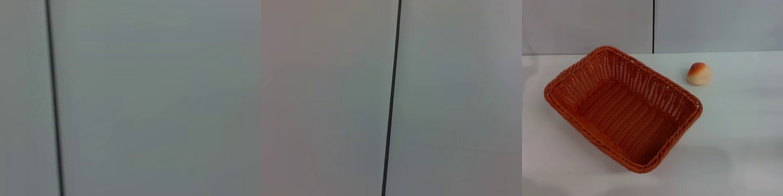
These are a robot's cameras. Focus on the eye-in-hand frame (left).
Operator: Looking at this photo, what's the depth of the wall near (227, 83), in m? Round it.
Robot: 0.36 meters.
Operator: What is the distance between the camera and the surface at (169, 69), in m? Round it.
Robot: 0.36 meters.
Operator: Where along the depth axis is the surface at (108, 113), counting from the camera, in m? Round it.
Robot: 0.36 meters.
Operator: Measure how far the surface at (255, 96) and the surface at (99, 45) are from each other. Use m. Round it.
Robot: 0.12 meters.
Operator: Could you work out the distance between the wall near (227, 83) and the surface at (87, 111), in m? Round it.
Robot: 0.10 meters.
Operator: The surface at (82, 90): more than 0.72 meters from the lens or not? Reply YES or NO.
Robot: NO.
